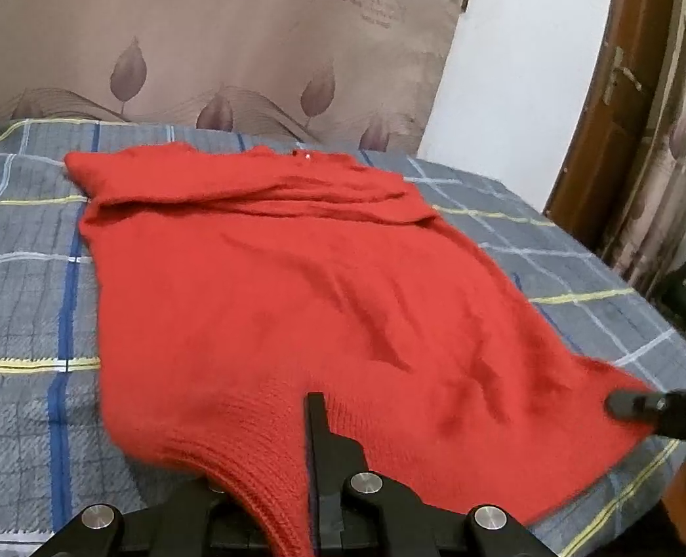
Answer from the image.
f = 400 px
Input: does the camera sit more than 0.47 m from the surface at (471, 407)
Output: no
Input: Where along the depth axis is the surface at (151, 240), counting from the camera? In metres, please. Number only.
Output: 0.272
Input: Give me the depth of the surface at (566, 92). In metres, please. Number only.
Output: 0.819
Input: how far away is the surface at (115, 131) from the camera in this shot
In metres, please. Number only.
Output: 0.463
